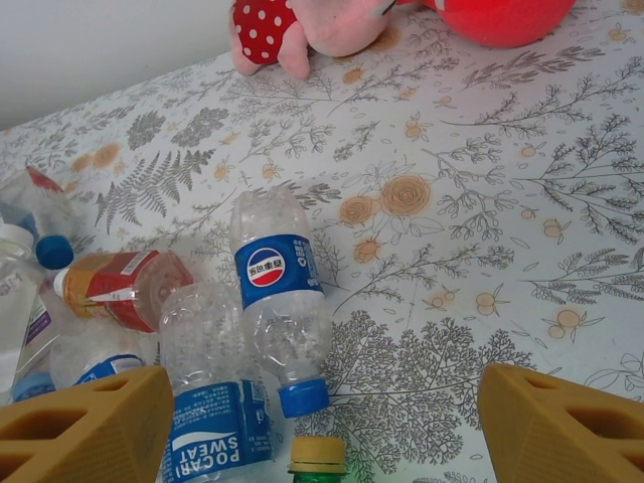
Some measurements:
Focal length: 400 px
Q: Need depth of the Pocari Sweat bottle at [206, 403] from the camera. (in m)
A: 0.23
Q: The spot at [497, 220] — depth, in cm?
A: 28
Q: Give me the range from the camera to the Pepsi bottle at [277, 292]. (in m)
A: 0.25
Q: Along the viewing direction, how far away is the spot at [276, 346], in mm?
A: 248
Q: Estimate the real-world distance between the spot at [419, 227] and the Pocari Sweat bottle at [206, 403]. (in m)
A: 0.19
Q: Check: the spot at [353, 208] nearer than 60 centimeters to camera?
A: yep
